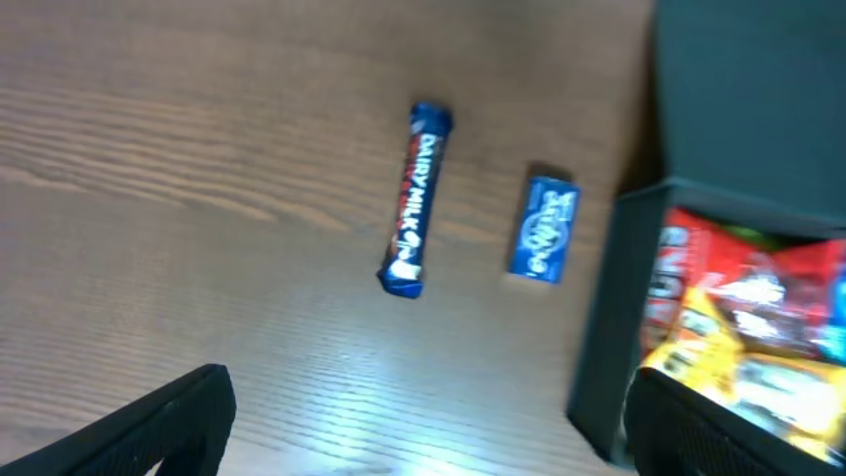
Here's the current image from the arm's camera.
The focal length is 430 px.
A pointer held at the blue chocolate bar at column 411, row 198 should indicate the small blue packet at column 543, row 228. Which way in the image does it aim horizontally, left or right?
Answer:
Right
Which direction should the blue chocolate bar at column 411, row 198 be nudged, right or left, to bring it sideways toward the small blue packet at column 543, row 228 in the picture?
Answer:
Right
